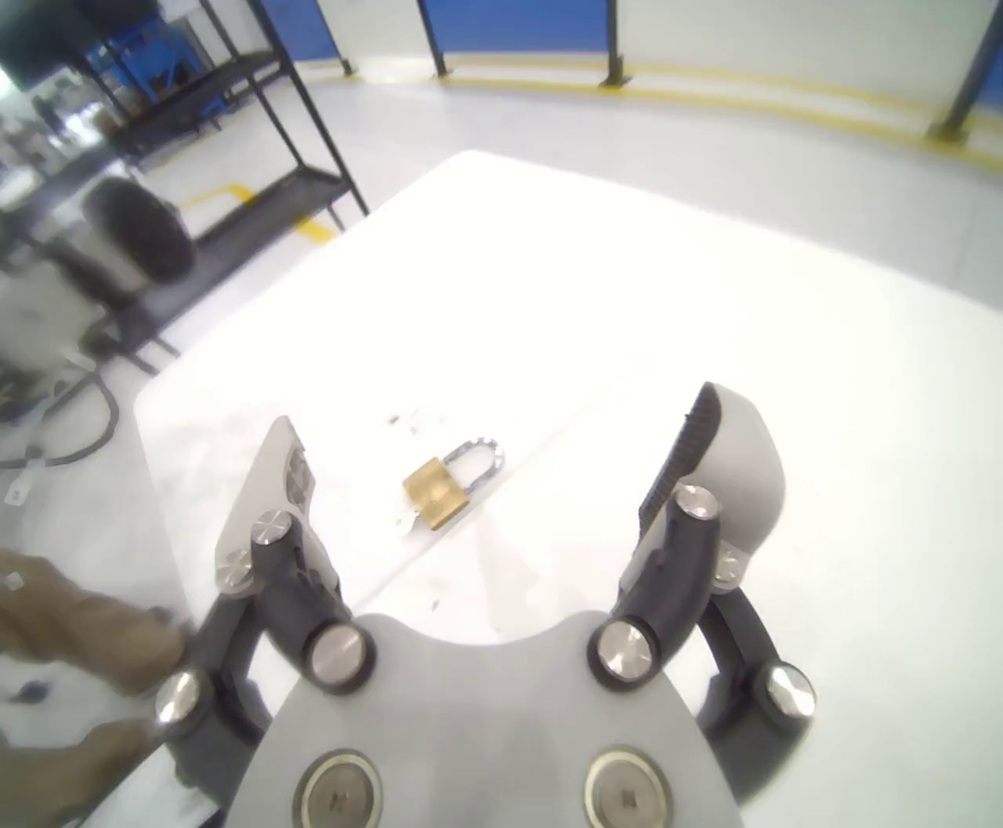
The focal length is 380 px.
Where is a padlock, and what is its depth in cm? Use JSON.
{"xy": [436, 495], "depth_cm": 27.9}
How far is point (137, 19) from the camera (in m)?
2.63
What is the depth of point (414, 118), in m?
2.45
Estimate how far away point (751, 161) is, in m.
1.32
